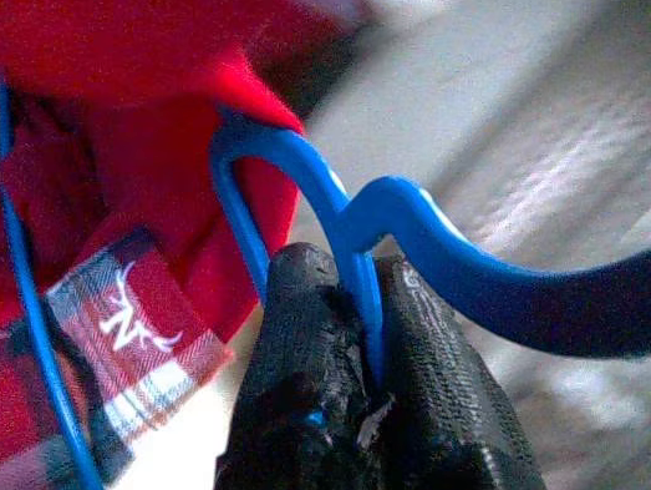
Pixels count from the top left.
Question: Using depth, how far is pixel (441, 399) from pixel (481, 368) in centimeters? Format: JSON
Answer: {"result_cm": 0.9}

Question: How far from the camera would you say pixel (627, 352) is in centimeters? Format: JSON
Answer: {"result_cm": 6.1}

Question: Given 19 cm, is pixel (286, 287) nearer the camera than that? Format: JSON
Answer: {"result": true}

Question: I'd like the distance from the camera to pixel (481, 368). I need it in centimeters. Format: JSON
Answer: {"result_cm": 6.7}

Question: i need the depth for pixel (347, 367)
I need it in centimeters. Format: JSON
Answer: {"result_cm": 6.4}

